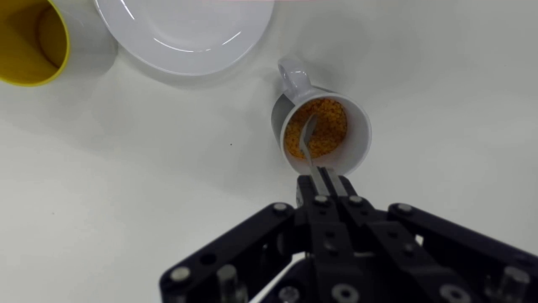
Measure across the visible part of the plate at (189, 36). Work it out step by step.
Actual size ≈ 15.7 cm
Edges: (115, 37), (260, 37)
Size in pixels = 260 − 115 = 145 px
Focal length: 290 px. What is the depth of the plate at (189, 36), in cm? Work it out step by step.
Depth = focal length × actual size / size in pixels = 290 × 15.7 / 145 = 31.4 cm
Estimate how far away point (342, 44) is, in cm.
34.7
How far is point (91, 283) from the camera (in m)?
0.422
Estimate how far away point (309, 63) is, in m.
0.350
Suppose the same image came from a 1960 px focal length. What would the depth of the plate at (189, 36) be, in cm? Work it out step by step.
Depth = focal length × actual size / size in pixels = 1960 × 15.7 / 145 = 212.2 cm
